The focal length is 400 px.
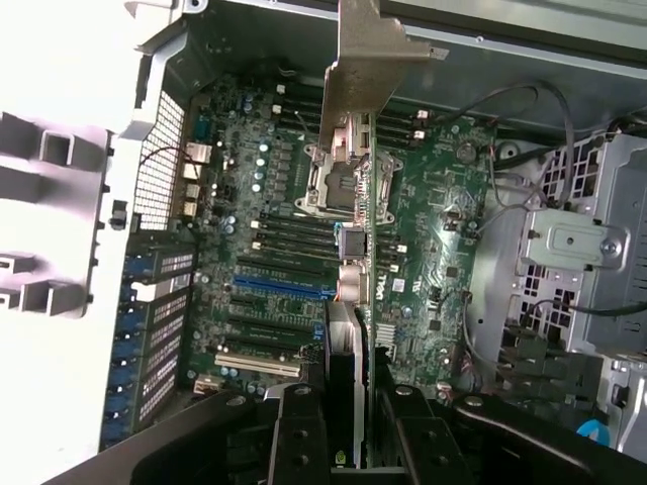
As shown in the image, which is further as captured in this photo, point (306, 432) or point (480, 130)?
point (480, 130)

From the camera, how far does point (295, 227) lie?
16.04 inches

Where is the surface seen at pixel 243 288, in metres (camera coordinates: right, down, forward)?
(-0.081, 0.042, 0.409)

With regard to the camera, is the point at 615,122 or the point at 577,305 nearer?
the point at 577,305

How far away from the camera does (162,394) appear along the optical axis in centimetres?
36.6

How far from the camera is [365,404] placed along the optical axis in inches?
4.74

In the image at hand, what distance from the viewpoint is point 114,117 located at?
1.376ft

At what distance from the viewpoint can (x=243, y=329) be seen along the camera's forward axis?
1.348 feet

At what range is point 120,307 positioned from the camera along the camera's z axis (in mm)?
270

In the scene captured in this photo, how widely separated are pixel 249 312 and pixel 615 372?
337 millimetres

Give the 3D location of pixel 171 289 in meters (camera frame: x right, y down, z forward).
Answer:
(-0.132, 0.037, 0.347)

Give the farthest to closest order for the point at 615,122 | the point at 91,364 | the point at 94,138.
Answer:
1. the point at 94,138
2. the point at 615,122
3. the point at 91,364

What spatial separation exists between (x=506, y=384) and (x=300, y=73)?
1.149 feet

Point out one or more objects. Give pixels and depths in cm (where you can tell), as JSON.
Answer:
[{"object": "motherboard", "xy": [435, 202], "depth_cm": 41.2}, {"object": "gpu", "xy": [349, 334]}, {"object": "socket", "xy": [339, 188], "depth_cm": 40.7}]

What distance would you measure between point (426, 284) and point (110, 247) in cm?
29.4

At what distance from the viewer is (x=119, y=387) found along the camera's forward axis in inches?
11.75

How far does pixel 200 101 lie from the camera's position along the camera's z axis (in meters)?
0.38

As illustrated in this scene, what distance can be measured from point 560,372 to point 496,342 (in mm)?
91
